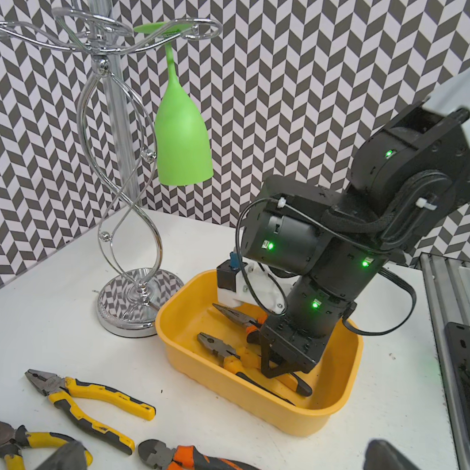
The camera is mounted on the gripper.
Since the storage box seen at (189, 316) won't move, the removed pliers seen at (59, 388) must go to the right in the image to meet it.
Vertical direction in the photo, the storage box seen at (189, 316) to the removed pliers seen at (59, 388): down.
